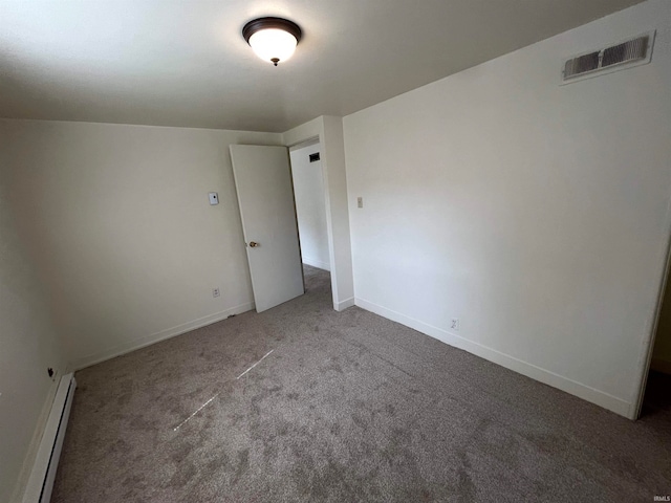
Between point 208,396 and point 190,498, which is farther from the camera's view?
point 208,396

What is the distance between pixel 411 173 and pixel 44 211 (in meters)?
3.21

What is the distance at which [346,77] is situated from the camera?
6.28 feet

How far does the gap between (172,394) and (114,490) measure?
707 millimetres

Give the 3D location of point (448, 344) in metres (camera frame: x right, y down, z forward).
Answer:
(1.04, 0.86, 2.49)

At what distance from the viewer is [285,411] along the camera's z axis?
6.05 ft

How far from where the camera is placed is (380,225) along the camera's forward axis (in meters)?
2.90

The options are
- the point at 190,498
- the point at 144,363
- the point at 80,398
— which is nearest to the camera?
the point at 190,498

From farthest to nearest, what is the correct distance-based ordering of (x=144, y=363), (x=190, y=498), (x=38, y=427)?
(x=144, y=363), (x=38, y=427), (x=190, y=498)

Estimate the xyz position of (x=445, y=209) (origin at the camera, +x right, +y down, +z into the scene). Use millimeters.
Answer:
(931, -361, 2285)

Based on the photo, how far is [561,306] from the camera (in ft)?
5.87

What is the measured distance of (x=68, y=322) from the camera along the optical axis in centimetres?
246

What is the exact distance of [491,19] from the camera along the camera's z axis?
135 cm

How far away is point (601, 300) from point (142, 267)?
150 inches

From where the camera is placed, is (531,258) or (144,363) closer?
(531,258)

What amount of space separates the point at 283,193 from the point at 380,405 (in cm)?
268

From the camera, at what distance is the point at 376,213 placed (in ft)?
9.51

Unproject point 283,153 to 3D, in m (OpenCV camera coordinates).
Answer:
(-0.67, -1.27, 3.48)

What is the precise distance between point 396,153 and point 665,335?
2.44 meters

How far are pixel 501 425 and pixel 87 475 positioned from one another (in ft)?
7.89

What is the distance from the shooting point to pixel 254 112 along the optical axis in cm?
258

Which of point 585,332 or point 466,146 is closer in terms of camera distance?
point 585,332

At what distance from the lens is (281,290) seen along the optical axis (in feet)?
12.1
